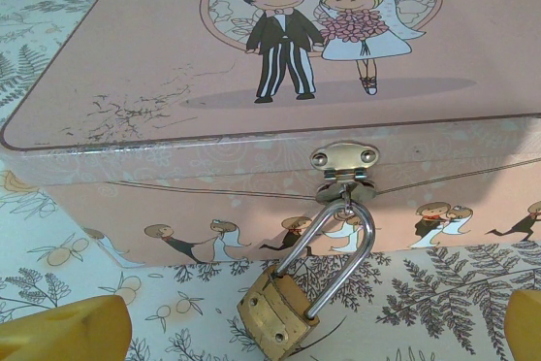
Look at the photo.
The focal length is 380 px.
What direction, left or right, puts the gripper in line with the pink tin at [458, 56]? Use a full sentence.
The pink tin is positioned to the gripper's right.
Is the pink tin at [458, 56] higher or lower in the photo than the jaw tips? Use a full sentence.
In the photo, the pink tin at [458, 56] appears higher than the jaw tips.
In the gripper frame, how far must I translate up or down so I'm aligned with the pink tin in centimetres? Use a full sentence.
Aligning the fingers with the pink tin, as seen in the wrist camera, takes a vertical move of 4.9 cm up.
